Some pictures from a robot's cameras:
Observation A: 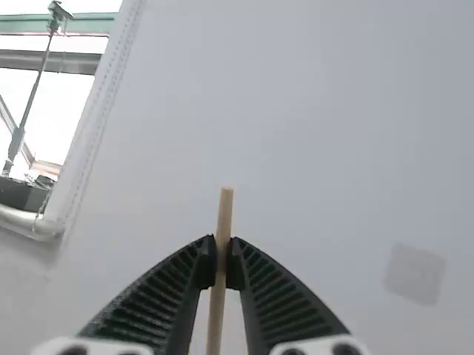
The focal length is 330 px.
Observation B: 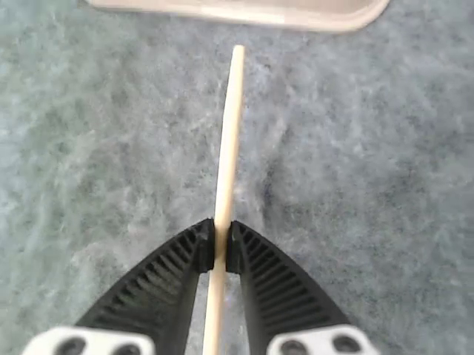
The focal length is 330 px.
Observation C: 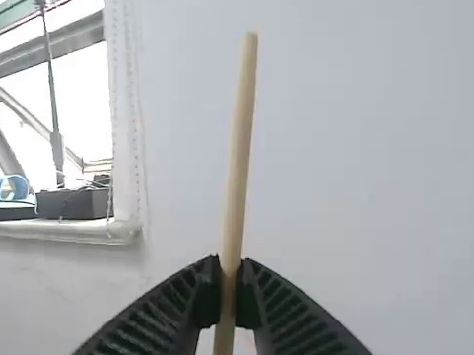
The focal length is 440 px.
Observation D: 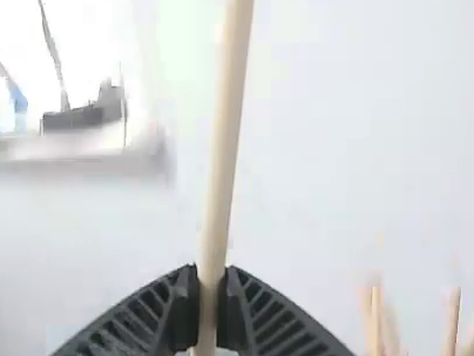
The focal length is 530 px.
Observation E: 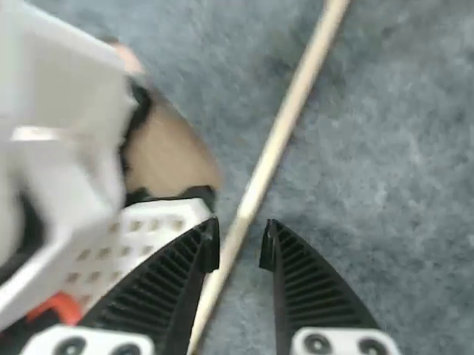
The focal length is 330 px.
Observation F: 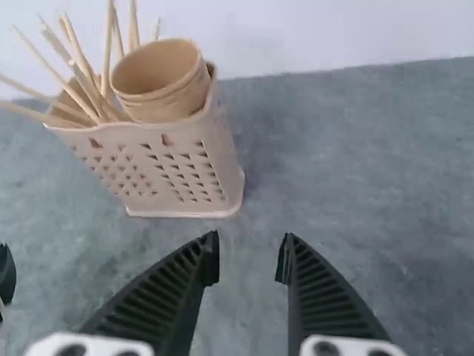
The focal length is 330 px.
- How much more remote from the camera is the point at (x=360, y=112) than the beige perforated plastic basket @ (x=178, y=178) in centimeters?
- roughly 8.8 cm
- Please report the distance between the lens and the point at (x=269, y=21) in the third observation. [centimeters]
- roughly 50.0 cm
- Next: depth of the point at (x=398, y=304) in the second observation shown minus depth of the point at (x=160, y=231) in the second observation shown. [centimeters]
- roughly -2.1 cm
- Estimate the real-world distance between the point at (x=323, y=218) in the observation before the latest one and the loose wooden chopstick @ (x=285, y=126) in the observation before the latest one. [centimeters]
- roughly 3.8 cm
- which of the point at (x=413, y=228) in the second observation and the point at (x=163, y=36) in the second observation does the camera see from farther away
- the point at (x=163, y=36) in the second observation
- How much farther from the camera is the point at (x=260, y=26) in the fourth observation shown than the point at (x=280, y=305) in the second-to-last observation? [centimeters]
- 44.1 cm
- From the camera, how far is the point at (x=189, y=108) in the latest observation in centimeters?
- roughly 26.4 cm
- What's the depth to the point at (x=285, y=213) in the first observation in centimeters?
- roughly 42.9 cm
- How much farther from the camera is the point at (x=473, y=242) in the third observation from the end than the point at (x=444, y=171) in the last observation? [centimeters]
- 10.8 cm
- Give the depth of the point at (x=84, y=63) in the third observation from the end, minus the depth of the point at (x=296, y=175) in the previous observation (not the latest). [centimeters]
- 64.1 cm
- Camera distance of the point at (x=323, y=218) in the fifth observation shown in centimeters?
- roughly 12.8 cm
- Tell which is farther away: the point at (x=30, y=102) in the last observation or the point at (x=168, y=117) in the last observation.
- the point at (x=30, y=102) in the last observation
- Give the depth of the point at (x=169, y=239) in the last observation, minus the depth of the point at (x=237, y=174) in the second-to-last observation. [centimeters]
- 24.3 cm
